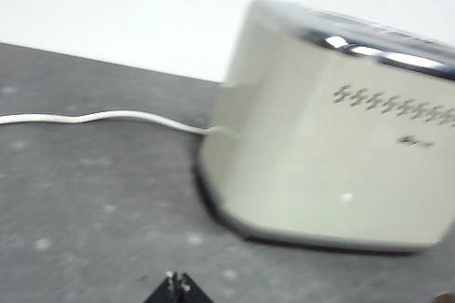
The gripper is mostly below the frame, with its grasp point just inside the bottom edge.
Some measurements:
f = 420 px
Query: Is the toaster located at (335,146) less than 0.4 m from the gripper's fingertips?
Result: Yes.
